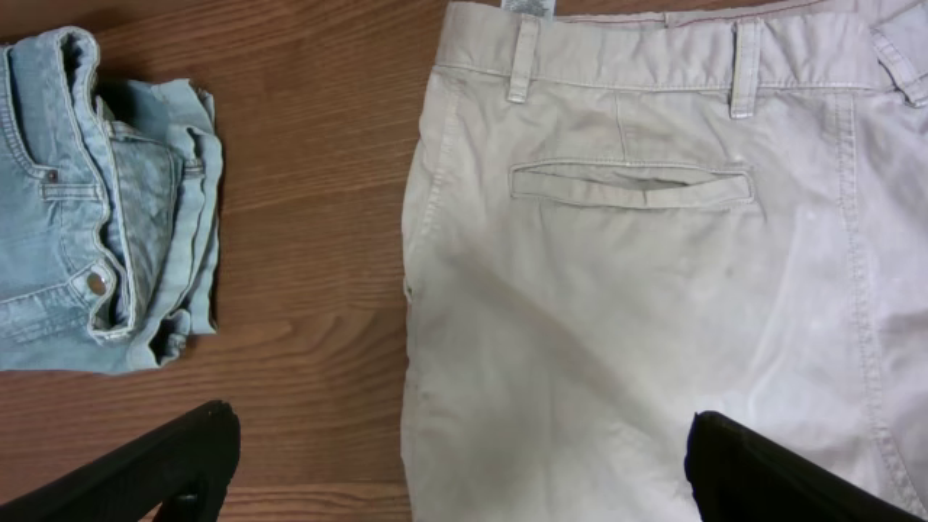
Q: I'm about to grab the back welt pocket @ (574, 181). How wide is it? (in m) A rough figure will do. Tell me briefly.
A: The physical width of the back welt pocket @ (574, 181) comes out to 0.03 m.
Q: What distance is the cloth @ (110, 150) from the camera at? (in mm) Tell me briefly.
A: The estimated depth of the cloth @ (110, 150) from the camera is 304 mm.
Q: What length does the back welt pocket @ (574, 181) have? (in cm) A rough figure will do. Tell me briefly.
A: The longest visible dimension of the back welt pocket @ (574, 181) is 16 cm.
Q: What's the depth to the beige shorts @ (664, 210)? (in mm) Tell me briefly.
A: The beige shorts @ (664, 210) sits 308 mm from the camera.
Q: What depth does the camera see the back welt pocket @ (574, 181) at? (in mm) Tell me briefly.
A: The back welt pocket @ (574, 181) lies at roughly 317 mm from the camera.
